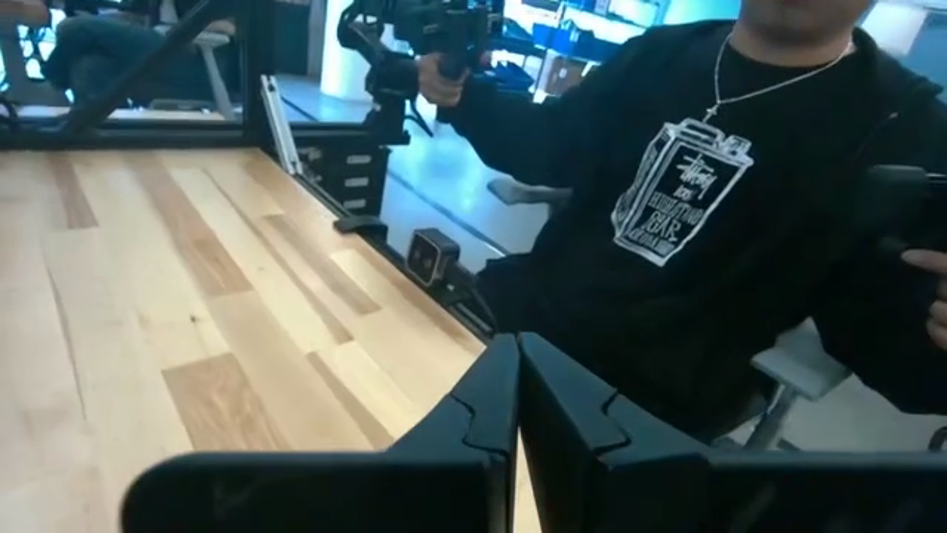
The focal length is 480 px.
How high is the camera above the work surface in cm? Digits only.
25.9
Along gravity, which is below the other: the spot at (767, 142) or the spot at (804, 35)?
spot at (767, 142)
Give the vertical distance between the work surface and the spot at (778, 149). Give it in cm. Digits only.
19.1
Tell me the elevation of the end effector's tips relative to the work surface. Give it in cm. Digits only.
19.3
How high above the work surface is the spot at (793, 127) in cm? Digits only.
21.7
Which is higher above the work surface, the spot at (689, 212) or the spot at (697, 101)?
spot at (697, 101)
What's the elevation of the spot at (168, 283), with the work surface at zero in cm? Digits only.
0.0
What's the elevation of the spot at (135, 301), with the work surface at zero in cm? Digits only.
0.0
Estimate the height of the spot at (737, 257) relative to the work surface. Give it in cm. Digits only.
6.1
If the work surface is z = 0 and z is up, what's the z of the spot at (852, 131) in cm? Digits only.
22.9
